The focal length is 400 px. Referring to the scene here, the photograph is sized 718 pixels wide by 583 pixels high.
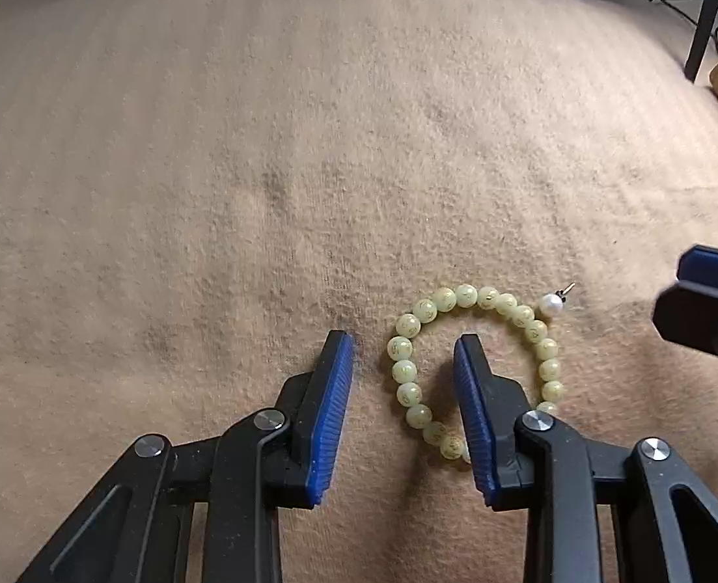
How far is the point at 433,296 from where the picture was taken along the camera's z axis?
131 millimetres

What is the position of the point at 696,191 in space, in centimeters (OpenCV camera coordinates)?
(18.7, -5.0, 15.9)

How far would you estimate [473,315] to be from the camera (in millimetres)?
131

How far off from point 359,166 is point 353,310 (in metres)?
0.055

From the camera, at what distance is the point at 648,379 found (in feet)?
0.414

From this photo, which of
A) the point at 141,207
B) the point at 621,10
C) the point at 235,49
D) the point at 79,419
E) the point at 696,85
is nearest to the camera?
the point at 79,419

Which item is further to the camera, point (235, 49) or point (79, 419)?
point (235, 49)

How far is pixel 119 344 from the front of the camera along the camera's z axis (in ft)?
0.386

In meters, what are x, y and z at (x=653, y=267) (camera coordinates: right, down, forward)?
(0.128, -0.007, 0.142)

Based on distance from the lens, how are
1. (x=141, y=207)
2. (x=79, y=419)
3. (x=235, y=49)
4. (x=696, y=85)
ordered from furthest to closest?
(x=696, y=85), (x=235, y=49), (x=141, y=207), (x=79, y=419)

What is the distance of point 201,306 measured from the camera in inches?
4.91

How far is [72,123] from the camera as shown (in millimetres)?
141

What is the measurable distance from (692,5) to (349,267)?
543 mm

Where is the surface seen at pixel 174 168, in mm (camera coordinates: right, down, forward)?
(-72, -45, 138)

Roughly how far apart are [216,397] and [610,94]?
24.2cm

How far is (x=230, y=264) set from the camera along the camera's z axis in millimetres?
130

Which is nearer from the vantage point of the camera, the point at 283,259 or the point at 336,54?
the point at 283,259

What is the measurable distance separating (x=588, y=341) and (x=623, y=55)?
0.209 meters

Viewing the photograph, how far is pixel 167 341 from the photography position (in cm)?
12.0

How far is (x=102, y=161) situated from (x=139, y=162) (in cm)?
1.9

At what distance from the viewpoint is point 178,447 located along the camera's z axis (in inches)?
3.05

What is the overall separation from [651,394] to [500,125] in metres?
0.132

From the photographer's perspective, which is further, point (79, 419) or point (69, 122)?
point (69, 122)
